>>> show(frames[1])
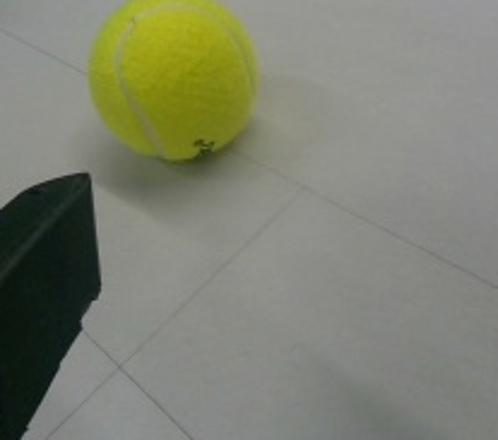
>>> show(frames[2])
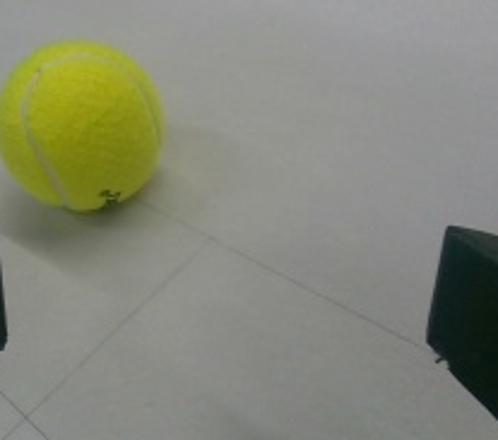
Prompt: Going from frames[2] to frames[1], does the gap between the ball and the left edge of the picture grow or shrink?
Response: grow

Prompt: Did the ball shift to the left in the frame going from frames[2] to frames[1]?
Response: no

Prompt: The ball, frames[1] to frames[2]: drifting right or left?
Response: left

